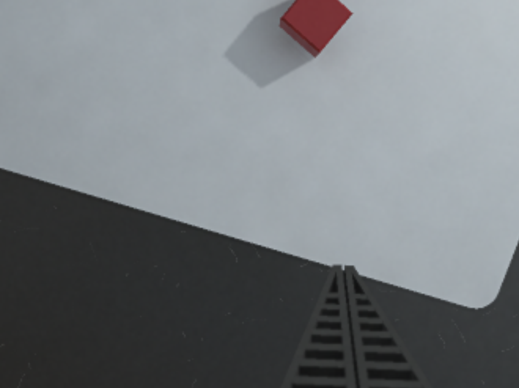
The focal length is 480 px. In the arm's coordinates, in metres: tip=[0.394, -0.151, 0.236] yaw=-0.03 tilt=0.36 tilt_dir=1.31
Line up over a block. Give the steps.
Block: pixel (315, 18)
Where the gripper would land: (300, 183)
Gap right in the image ≈ 0.003 m
Gap up in the image ≈ 0.098 m
Image right, in the arm's axes = (cos(yaw), sin(yaw)) = (cos(-0.03), sin(-0.03)) = (1.000, -0.030)
Image up, in the arm's axes = (-sin(yaw), cos(yaw)) = (0.030, 1.000)
Move = gap right × image right + gap up × image up = 0.003 × (1.000, -0.030) + 0.098 × (0.030, 1.000) = (0.006, 0.098) m
Target = tip + move = (0.394, -0.151) + (0.006, 0.098) = (0.400, -0.053) m
Length of the move = √(0.006² + 0.098²) = 0.098 m
Lined up before moving (within 0.02 m)? 0.098 ≥ 0.02, so no
